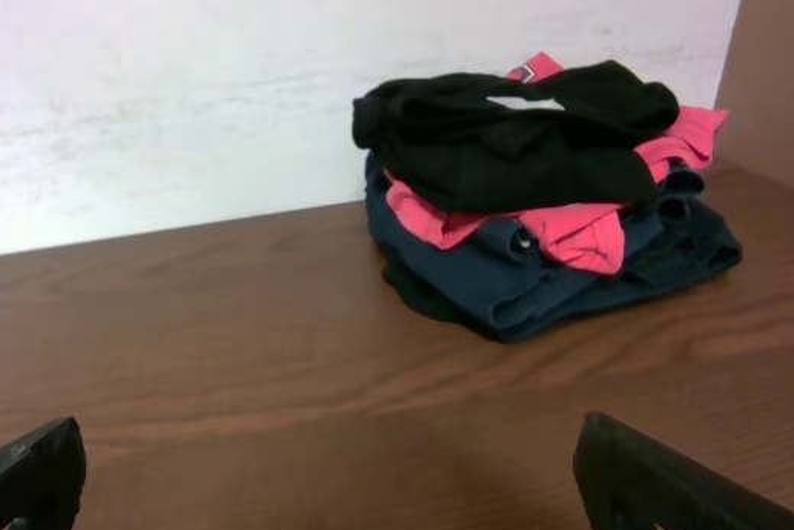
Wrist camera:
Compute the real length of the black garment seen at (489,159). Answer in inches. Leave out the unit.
8.3
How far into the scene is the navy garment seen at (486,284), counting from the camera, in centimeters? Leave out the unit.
34.7
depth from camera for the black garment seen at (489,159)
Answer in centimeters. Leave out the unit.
33.9
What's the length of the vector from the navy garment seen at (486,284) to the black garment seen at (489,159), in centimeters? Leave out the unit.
8.6
